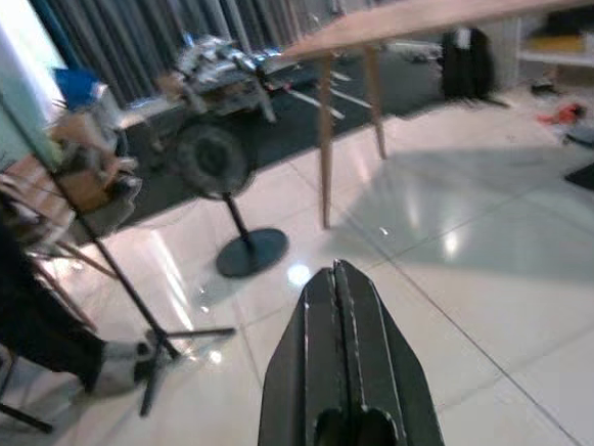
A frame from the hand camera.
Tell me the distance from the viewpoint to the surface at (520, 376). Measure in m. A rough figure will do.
Estimated at 0.83 meters.

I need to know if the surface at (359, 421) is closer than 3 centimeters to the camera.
nope

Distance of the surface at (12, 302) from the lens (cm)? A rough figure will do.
Depth: 91 centimeters.

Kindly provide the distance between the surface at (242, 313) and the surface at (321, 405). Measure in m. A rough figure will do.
Looks like 1.18 meters.

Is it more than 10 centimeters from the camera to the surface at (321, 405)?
nope

